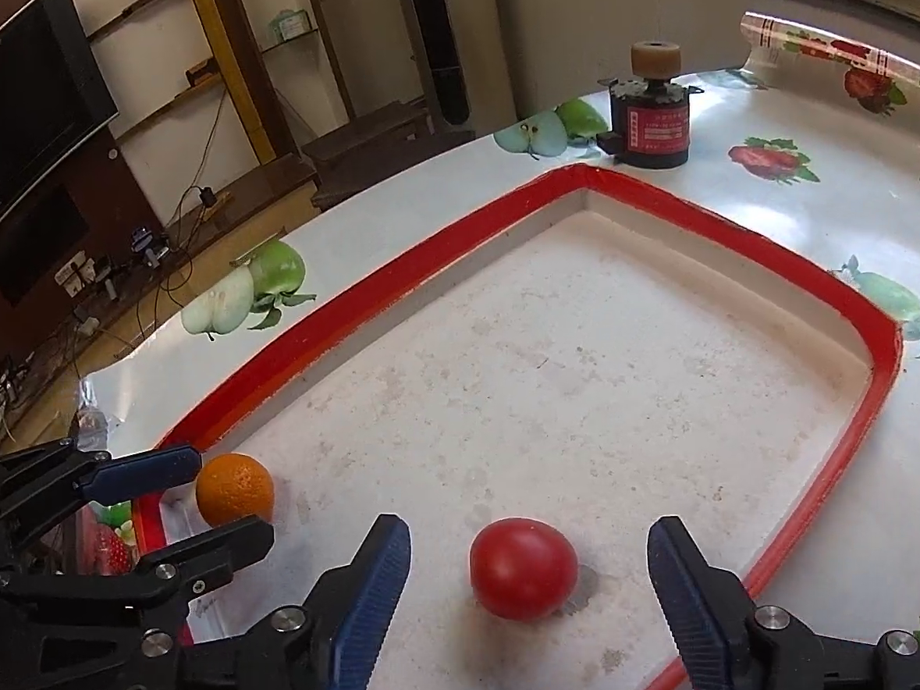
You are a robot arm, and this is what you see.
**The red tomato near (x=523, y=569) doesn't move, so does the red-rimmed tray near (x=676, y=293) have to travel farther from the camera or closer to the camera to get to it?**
closer

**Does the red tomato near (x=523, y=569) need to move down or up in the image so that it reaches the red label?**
up

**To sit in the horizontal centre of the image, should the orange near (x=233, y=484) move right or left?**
right

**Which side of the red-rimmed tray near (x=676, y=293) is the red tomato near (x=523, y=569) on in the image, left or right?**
left

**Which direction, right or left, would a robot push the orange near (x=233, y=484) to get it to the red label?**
right

